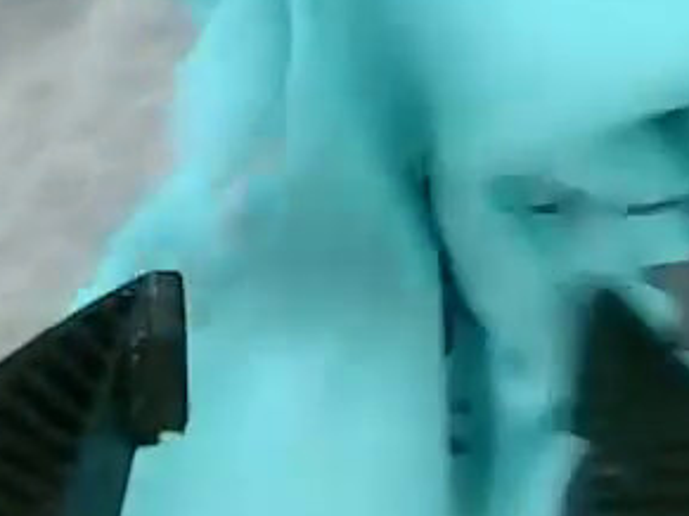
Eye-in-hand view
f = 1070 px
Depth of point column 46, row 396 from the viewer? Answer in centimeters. 10.6 cm
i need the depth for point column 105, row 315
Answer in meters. 0.119 m
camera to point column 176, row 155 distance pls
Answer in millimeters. 160 mm
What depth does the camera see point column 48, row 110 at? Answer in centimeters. 15.4 cm
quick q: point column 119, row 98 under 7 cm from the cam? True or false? false
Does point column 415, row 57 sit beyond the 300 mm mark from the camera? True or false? false
